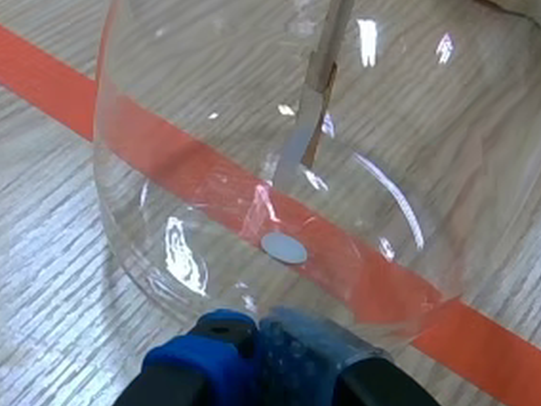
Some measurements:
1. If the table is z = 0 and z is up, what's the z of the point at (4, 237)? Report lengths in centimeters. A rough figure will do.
0
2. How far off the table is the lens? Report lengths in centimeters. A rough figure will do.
15
